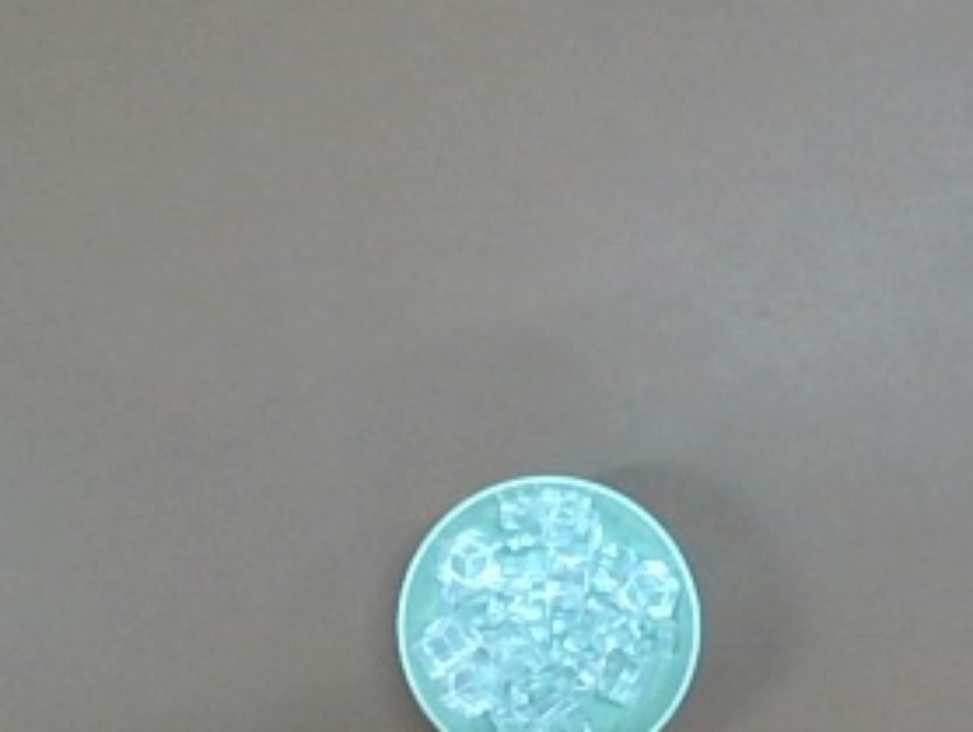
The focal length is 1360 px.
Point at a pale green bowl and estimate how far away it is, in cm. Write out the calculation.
Location: (414, 618)
Edges: (397, 626), (701, 626)
Size in pixels = 701 - 397 = 304 px
True size ≈ 13.6 cm
Distance = focal length × true size / size in pixels = 1360 × 13.6 / 304 = 60.8 cm
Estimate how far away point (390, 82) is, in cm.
63.6
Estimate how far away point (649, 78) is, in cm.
63.6
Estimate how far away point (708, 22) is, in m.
0.63
